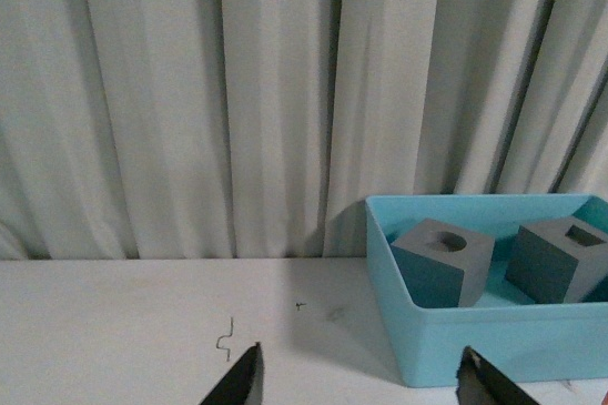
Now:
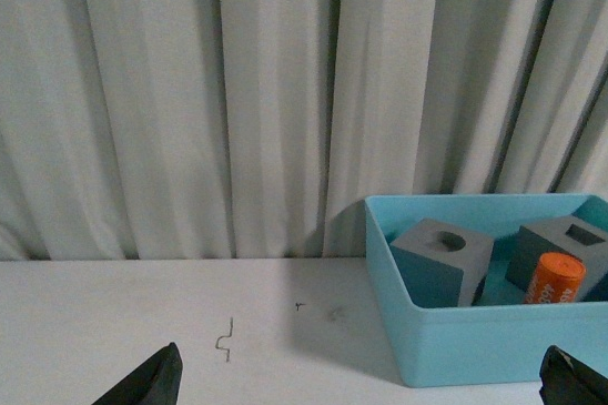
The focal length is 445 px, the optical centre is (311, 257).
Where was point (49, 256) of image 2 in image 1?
[49, 256]
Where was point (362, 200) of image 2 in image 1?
[363, 200]
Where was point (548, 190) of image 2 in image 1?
[549, 191]
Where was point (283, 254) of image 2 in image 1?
[284, 254]
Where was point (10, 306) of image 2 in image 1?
[10, 306]
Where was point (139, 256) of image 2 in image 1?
[139, 256]
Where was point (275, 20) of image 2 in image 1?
[277, 20]
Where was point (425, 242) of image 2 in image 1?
[426, 242]
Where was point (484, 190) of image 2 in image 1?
[485, 190]
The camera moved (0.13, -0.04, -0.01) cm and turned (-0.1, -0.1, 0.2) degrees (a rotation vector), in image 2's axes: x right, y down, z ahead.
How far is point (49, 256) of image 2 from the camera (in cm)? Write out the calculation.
Match in image 1: (49, 256)
Lens distortion: small
Without the rotation = (49, 256) rotated by (0.1, 0.1, -0.2) degrees = (50, 256)
Parallax in x = 50 − 49 = 1 px, too small to triangulate
Estimated depth ≈ 62.5 cm
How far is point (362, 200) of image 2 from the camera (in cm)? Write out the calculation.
Match in image 1: (363, 200)
Lens distortion: small
Without the rotation = (363, 200) rotated by (0.1, 0.1, -0.2) degrees = (364, 199)
Parallax in x = 364 − 362 = 2 px, too small to triangulate
Estimated depth ≈ 57.4 cm
